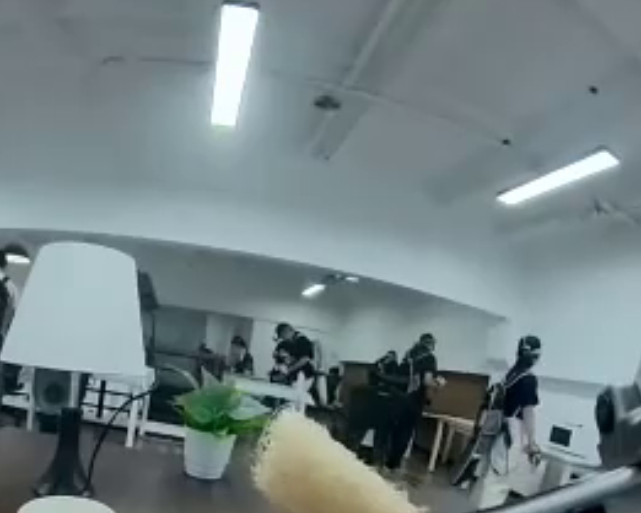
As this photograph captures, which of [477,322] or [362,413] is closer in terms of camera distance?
[362,413]

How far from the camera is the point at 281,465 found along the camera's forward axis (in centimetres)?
14.4

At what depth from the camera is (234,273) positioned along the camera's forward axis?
451.1 centimetres

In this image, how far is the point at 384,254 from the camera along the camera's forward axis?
4444 mm

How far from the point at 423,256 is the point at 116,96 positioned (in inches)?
141.17

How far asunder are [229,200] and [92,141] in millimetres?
1471

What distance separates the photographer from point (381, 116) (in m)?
3.735

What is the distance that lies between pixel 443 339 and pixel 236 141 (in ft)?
10.943

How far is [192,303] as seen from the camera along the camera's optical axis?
426.9 cm

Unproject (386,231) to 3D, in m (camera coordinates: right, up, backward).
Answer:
(0.715, 0.273, -4.469)

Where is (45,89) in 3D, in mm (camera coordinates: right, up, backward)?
(-2431, 1914, -3158)

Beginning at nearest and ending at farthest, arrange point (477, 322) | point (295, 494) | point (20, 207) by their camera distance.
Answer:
point (295, 494), point (20, 207), point (477, 322)

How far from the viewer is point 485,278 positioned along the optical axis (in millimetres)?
4832

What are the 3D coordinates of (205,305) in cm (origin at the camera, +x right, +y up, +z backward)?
(-133.2, -53.8, -432.8)

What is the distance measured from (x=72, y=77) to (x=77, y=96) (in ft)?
0.709

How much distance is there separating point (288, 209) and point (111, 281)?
3695 mm

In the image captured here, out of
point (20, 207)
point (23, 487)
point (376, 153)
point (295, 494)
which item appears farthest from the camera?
point (376, 153)

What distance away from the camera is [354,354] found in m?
4.807

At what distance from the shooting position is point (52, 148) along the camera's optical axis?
317.2 centimetres

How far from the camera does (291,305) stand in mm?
4728

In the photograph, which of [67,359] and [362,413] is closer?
[67,359]

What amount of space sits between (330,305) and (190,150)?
8.050 ft

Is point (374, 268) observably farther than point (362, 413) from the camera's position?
Yes
